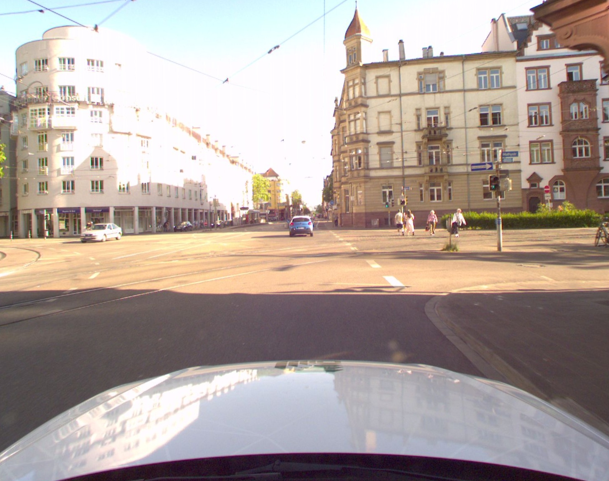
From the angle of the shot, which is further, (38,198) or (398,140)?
(38,198)

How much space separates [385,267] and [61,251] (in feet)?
64.9

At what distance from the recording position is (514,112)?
4121 cm

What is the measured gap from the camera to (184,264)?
45.1 feet

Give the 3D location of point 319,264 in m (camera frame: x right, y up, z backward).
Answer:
(0.45, -0.69, -12.54)

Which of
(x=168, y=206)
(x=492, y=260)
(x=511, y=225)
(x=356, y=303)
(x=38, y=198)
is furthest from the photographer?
(x=168, y=206)

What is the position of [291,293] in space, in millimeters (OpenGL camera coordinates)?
(-259, -1008, -8125)

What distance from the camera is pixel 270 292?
27.2 feet

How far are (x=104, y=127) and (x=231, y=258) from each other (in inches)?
1599

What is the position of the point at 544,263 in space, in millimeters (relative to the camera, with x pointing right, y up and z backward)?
(7208, -646, -12309)

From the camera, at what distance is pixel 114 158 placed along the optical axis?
48.1 meters

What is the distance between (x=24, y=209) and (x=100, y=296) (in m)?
49.4

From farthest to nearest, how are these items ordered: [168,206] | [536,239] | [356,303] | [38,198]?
[168,206] → [38,198] → [536,239] → [356,303]

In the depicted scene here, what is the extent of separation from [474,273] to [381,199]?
1342 inches

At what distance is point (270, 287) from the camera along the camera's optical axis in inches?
346

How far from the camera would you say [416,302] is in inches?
278

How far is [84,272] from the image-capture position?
1251 cm

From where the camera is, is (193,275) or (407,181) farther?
(407,181)

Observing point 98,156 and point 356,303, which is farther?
point 98,156

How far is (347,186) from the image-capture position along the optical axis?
5076 centimetres

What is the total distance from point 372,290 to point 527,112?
41760 millimetres

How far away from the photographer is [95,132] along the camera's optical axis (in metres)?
46.9

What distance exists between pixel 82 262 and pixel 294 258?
27.6ft
